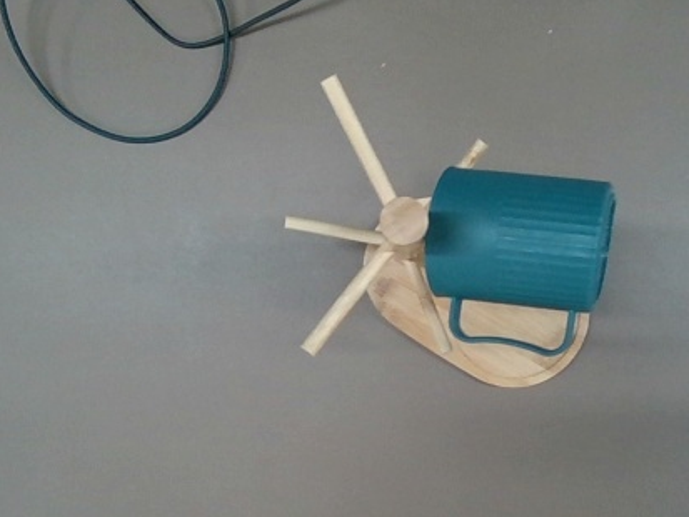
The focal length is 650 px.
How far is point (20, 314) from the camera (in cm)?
63.1
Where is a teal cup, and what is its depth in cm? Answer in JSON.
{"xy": [514, 239], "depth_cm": 35.6}
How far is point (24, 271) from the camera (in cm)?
62.7
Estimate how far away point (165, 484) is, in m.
0.64
